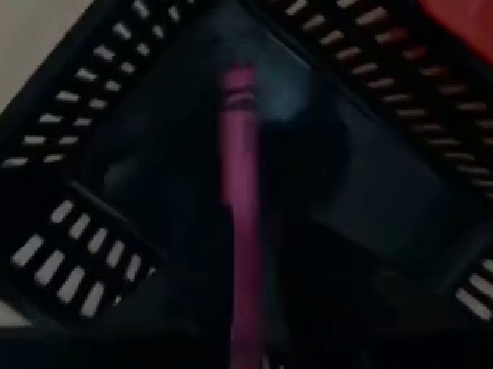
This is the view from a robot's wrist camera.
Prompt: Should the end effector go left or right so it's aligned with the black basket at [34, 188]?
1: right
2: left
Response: 2

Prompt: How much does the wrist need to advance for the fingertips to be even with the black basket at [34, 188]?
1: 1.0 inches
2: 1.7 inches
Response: 1

